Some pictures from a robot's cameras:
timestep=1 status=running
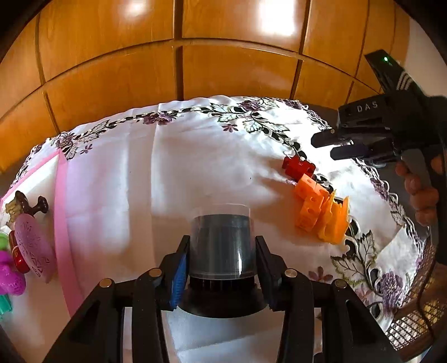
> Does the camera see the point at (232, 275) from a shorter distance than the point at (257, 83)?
yep
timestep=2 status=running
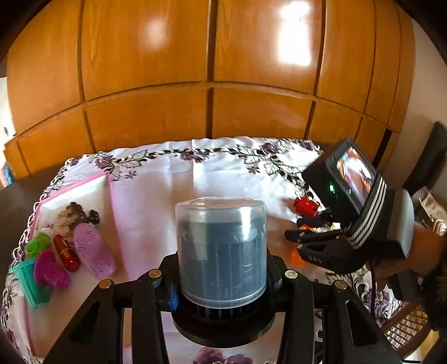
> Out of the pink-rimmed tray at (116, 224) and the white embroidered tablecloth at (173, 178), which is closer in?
The pink-rimmed tray is nearer.
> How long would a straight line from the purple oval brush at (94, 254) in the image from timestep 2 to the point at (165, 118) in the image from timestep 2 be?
It's about 41.3 cm.
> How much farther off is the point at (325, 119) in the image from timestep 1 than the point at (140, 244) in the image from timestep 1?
About 24.6 cm.
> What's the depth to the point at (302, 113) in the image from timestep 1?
It's 37.3 cm away.
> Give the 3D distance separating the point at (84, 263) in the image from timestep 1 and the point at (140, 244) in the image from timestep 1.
I get 6.5 cm.
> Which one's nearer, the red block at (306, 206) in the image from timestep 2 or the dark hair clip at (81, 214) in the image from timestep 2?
The dark hair clip is closer.
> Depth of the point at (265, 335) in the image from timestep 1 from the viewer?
It's about 9.5 cm away.
